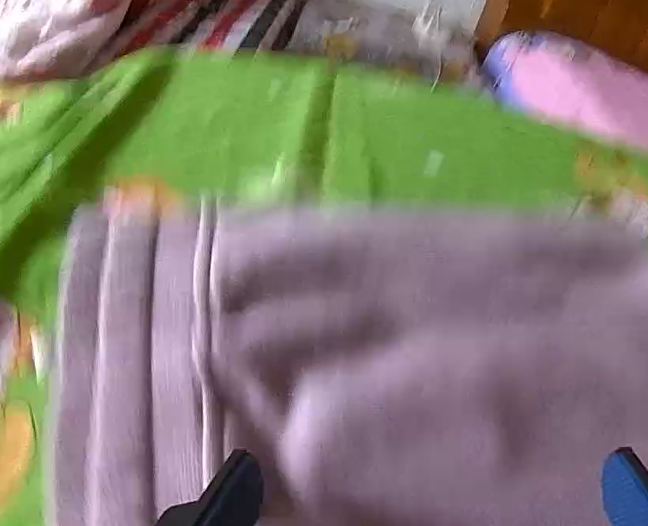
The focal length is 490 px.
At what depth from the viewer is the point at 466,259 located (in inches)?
7.47

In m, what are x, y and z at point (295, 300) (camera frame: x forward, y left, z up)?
(0.163, 0.009, -0.012)

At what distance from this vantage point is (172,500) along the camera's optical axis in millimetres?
118

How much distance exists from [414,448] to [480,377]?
36mm

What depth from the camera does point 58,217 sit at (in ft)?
0.82

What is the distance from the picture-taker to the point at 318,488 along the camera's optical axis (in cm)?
12.3

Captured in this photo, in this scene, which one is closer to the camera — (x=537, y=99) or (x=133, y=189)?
(x=133, y=189)

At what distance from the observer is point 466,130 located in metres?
0.41

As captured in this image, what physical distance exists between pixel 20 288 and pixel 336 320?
0.563 feet

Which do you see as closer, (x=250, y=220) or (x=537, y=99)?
(x=250, y=220)

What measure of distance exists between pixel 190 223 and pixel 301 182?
0.14m

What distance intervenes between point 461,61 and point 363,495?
4.038 feet

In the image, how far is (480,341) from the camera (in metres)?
0.17

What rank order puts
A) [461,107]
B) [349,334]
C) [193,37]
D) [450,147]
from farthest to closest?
[193,37] > [461,107] > [450,147] > [349,334]

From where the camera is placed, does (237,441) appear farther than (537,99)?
No

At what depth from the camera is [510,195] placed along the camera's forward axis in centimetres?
34.5

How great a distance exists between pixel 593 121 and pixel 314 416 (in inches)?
38.01

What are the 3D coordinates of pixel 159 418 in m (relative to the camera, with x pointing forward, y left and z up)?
(0.134, 0.050, -0.043)

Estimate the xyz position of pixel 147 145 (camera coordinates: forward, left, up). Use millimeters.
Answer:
(321, 125, 83)

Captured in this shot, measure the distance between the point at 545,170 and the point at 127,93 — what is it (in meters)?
0.35

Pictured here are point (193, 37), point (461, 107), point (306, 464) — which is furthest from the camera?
point (193, 37)

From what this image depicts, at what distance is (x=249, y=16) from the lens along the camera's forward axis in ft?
3.54

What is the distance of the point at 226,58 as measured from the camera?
443 millimetres
